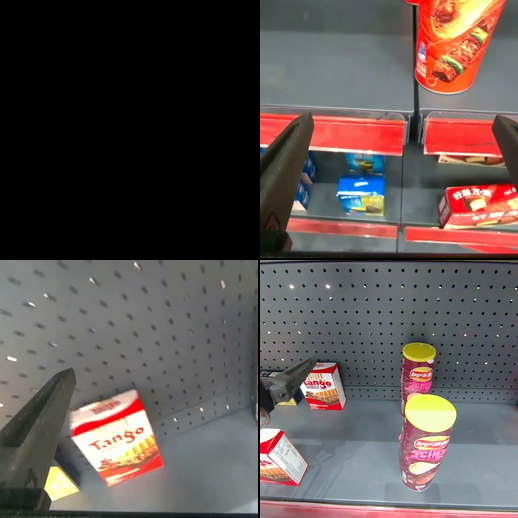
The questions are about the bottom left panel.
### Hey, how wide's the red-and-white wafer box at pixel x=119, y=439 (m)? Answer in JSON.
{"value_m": 0.101}

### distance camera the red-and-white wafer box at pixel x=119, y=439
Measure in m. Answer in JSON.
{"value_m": 0.327}

